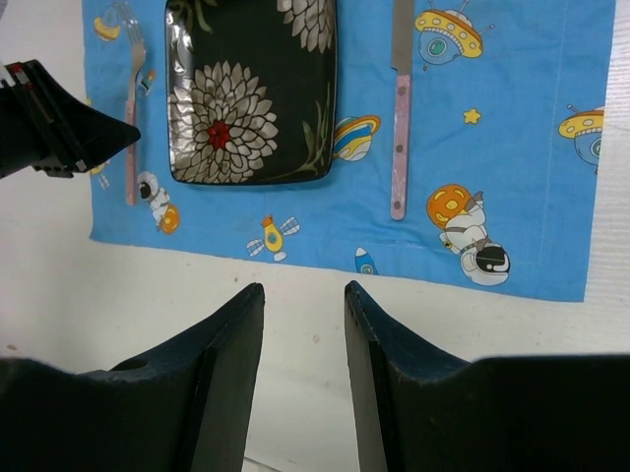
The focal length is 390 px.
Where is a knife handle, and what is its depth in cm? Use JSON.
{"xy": [404, 83], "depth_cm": 30.9}
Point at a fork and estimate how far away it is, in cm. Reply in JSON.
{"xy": [130, 22], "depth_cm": 44.6}
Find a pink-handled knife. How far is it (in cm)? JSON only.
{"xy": [399, 192], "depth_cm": 31.9}
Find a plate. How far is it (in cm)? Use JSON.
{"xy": [252, 63], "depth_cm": 36.9}
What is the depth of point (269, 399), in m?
0.41
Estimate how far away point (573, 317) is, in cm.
27.9
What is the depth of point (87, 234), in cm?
52.8
